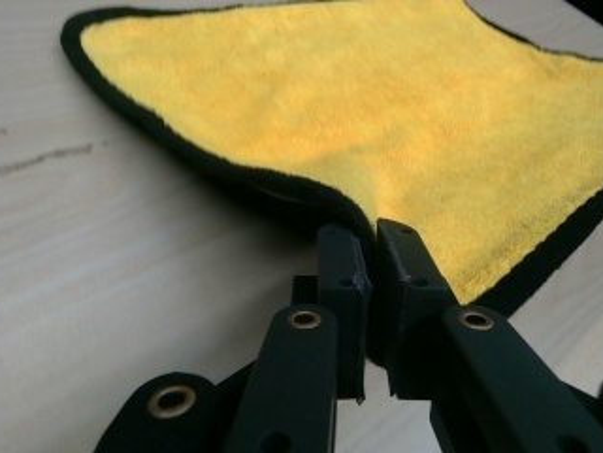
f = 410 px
**Which is farther from the spot the photo was taken from, the point at (259, 382) or the point at (581, 134)?**
the point at (581, 134)

**Which is farther from the spot the photo was taken from, the point at (2, 325) or the point at (496, 348)?**
the point at (2, 325)

**Which is farther from the spot the photo was taken from, the point at (440, 153) or the point at (317, 42)?**
the point at (317, 42)

**Tell me the distance from the viewpoint to the point at (443, 95). Answer in millimeters.**
approx. 287 mm

